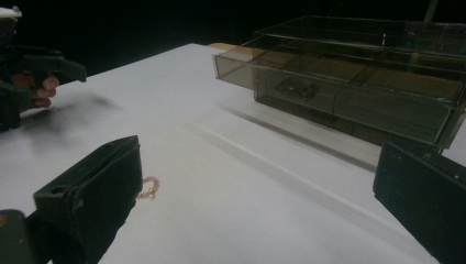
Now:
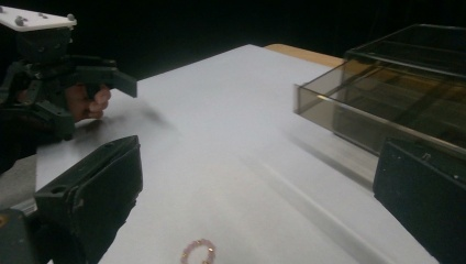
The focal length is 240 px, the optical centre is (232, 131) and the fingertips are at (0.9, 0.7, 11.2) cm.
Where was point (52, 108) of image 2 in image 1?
[7, 85]
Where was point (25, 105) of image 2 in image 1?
out of view
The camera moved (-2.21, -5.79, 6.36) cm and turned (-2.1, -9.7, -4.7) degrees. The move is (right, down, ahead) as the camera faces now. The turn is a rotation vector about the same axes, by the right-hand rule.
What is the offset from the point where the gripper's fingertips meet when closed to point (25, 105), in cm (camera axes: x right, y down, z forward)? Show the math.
In image 1: out of view, so can't triangulate
Depth ≈ 23.0 cm
Right of the camera ≈ -20.1 cm
Down from the camera ≈ -2.6 cm
From the fingertips = (right, down, depth) − fingertips = (-20.1, -2.6, 23.0) − (0.9, 0.7, 11.2) = (-21.0, -3.3, 11.8) cm
If I closed now, would that point be between the fingertips? no
